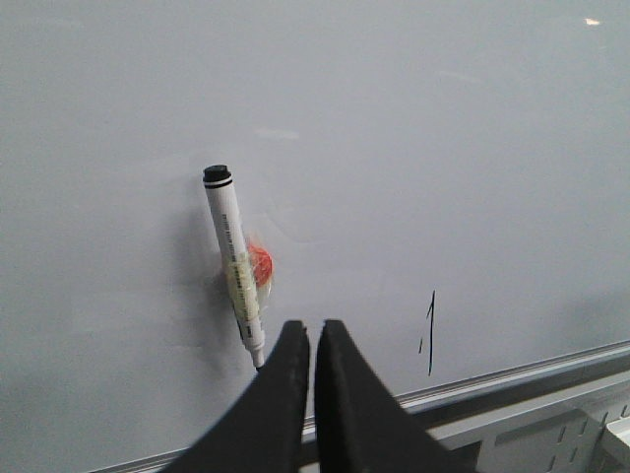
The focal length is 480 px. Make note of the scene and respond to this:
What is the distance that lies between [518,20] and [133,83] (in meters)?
0.253

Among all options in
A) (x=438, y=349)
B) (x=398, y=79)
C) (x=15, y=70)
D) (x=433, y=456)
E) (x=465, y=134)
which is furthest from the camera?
(x=438, y=349)

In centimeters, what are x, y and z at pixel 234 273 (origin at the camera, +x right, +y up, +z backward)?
(-4.6, -3.2, -27.6)

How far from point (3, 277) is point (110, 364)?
0.244 feet

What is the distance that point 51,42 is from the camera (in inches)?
8.58

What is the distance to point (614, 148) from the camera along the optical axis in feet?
1.386

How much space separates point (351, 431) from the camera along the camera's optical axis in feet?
0.231

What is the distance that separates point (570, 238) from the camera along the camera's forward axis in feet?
1.426

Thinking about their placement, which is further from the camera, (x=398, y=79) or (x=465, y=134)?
(x=465, y=134)

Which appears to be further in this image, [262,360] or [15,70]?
[262,360]

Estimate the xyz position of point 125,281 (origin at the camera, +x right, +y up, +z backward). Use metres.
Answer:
(-0.103, -0.035, -0.265)

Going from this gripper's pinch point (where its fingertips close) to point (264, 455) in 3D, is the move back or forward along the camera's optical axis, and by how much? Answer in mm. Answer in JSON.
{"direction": "back", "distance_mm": 53}

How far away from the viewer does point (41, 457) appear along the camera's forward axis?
0.274 m

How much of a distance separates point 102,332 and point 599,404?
0.569 metres

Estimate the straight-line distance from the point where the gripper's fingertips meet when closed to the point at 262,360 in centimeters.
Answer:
20.1

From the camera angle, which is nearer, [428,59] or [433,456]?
[433,456]

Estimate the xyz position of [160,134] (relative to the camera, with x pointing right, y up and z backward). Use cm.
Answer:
(-7.9, 4.2, -25.0)

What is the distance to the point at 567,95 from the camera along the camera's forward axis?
14.74 inches

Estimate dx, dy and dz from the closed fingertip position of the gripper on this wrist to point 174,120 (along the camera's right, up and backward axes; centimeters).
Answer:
(-7.2, 8.3, -13.5)

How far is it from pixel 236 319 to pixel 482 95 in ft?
0.731

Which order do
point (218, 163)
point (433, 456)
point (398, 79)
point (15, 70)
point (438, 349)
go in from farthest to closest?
1. point (438, 349)
2. point (398, 79)
3. point (218, 163)
4. point (15, 70)
5. point (433, 456)

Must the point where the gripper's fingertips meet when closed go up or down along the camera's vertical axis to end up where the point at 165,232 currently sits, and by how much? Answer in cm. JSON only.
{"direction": "up", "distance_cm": 2.5}

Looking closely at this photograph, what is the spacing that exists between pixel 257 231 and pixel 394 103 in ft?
0.384

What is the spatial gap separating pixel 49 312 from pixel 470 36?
0.972 ft

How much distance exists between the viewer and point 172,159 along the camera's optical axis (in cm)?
25.7

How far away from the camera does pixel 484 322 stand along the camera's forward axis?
0.417 m

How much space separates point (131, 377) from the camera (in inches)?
11.16
